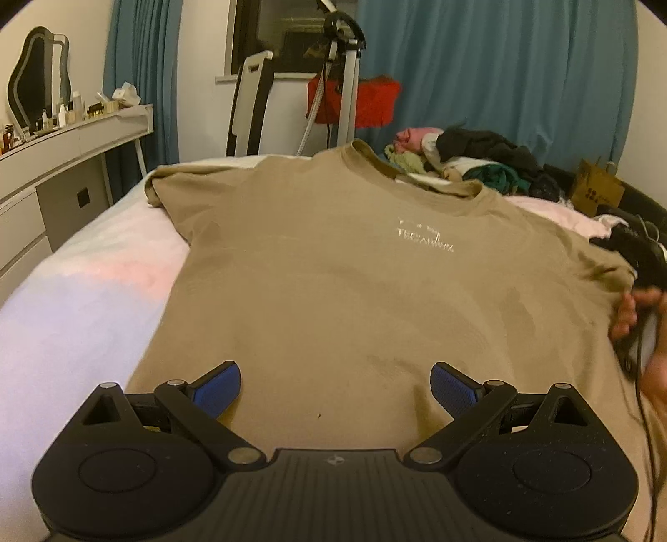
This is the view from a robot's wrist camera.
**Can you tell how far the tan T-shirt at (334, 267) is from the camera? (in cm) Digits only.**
25.0

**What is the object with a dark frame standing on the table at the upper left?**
A mirror

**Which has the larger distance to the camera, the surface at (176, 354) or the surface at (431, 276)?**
surface at (431, 276)

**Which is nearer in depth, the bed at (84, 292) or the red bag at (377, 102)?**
bed

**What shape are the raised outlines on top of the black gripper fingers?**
Round

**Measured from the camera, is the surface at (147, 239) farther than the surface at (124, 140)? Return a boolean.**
False

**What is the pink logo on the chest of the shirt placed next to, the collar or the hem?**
The collar, but the logo is white.

